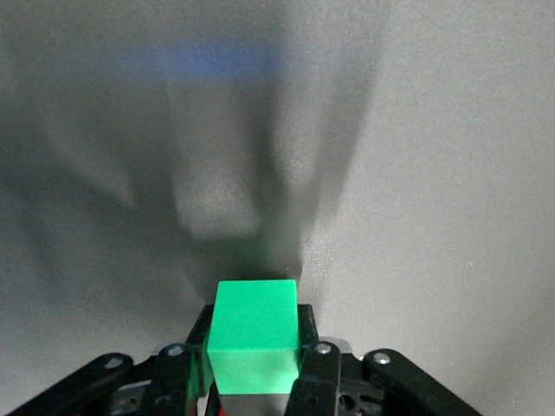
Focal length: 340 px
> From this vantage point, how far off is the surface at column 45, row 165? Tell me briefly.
Around 121 millimeters.
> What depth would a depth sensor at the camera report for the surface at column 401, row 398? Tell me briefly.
About 91 millimeters.
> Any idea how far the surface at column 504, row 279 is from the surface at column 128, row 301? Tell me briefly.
Close to 192 millimeters.
